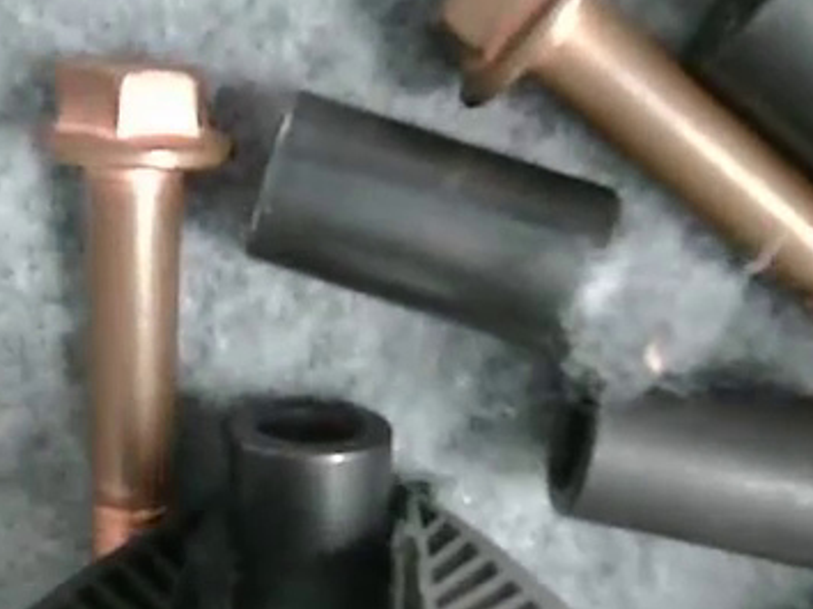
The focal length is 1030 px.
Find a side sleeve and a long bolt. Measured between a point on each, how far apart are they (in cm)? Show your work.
Side sleeve: pixel (752, 479), depth: about 10.2 cm
Long bolt: pixel (694, 134), depth: about 9.8 cm
Difference across the image: about 3.4 cm
Depth difference = 10.2 - 9.8 = 0.4 cm
Total distance = sqrt(difference across the image^2 + depth difference^2) = sqrt(3.4^2 + 0.4^2) = 3.4 cm
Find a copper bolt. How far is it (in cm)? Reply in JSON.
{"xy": [136, 304], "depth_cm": 10.9}
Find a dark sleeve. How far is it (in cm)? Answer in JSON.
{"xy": [308, 605], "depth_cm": 10.7}
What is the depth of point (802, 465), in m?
0.101
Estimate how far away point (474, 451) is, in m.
0.119
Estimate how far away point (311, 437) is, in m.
0.116
